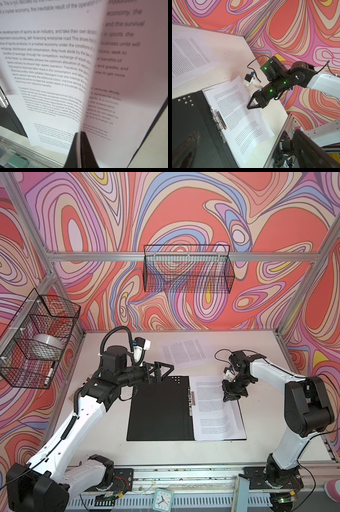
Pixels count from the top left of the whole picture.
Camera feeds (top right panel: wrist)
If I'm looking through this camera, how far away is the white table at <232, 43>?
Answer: 64.5 cm.
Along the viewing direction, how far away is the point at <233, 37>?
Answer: Roughly 67.7 cm from the viewpoint.
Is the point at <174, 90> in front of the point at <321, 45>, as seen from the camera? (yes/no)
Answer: yes
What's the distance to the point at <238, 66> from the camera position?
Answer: Its depth is about 58.2 cm.
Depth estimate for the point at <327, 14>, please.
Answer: 56.4 cm from the camera.
